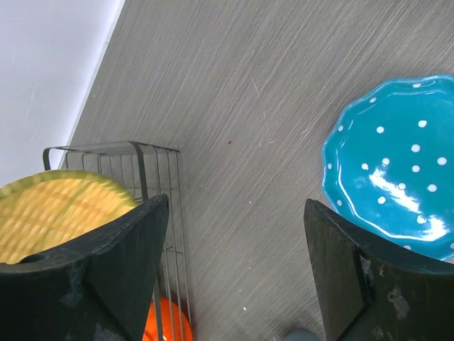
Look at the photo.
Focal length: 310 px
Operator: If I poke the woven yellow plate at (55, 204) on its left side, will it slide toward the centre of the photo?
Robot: yes
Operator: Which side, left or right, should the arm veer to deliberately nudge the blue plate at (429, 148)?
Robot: right
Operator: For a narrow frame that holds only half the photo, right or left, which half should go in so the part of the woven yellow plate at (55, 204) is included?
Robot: left
